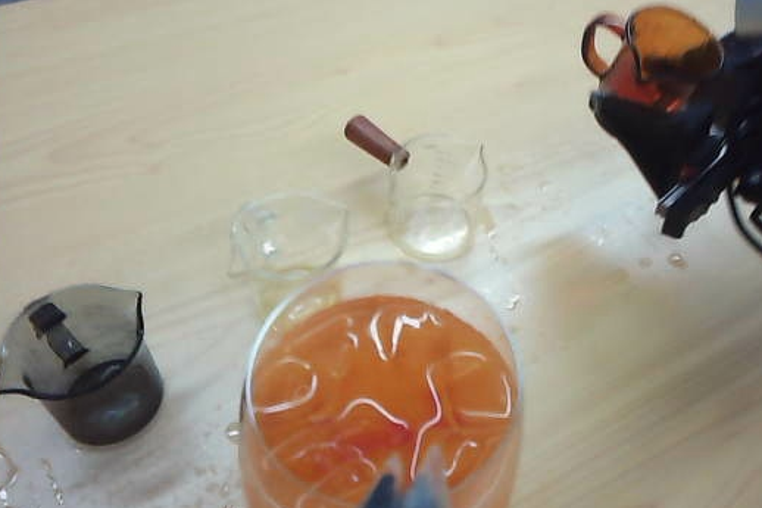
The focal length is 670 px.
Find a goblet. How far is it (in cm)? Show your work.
Position in the image: (380, 411)
Opposite edges: (240, 431), (520, 404)
Size in pixels = √((520 - 240)² + (431 - 404)²) = 281 px
Real size ≈ 7.1 cm
Depth = focal length × real size / size in pixels = 670 × 7.1 / 281 = 16.9 cm
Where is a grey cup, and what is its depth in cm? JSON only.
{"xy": [78, 360], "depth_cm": 34.6}
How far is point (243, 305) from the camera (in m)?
0.392
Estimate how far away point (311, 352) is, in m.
0.180
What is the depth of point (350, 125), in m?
0.436
